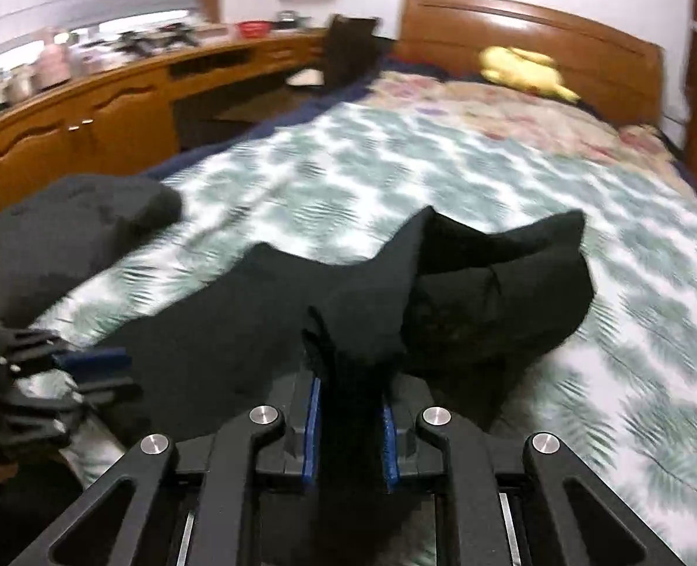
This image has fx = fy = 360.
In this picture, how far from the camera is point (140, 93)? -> Around 98.2 centimeters
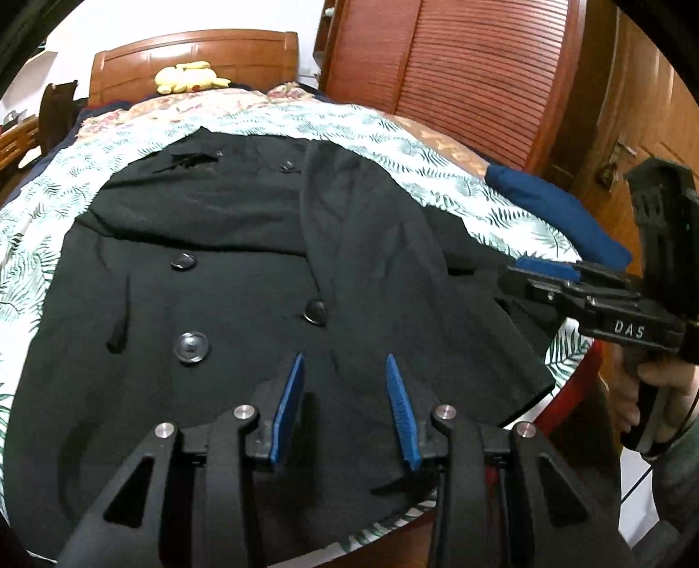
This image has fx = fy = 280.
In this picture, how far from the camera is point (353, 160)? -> Around 41.0 centimeters
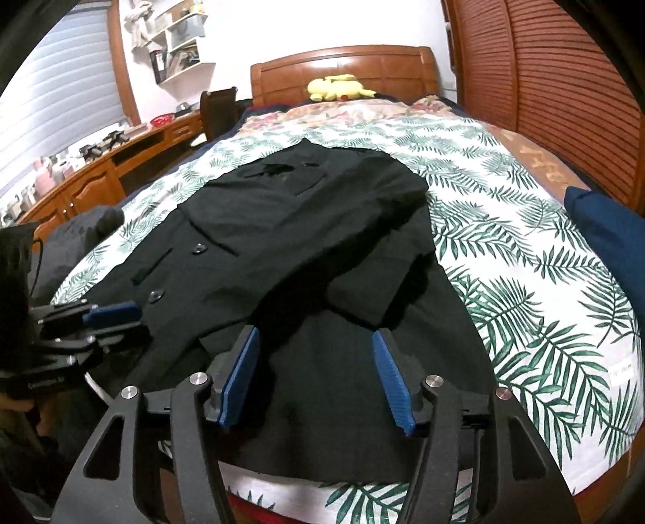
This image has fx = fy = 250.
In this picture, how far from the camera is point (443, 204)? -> Around 33.5 centimeters
